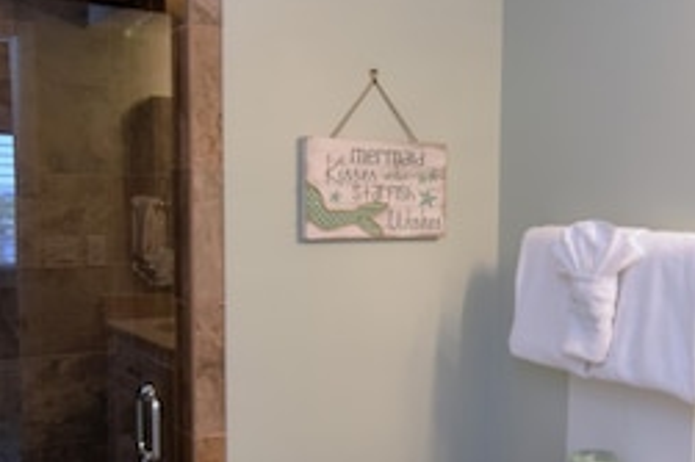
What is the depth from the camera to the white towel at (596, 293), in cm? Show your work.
Edges: (604, 222), (590, 366)
True size across the line of sight ≈ 33.8 cm
Apparent size = √((604 − 590)² + (366 − 222)²) = 145 px
Focal length ≈ 870 px
Distance from the camera = focal length × true size / apparent size = 870 × 33.8 / 145 = 202.8 cm
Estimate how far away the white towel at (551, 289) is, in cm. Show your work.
Edges: (534, 226), (557, 370)
True size across the line of sight ≈ 37.2 cm
Apparent size = √((557 − 534)² + (370 − 226)²) = 146 px
Distance from the camera = focal length × true size / apparent size = 870 × 37.2 / 146 = 221.7 cm
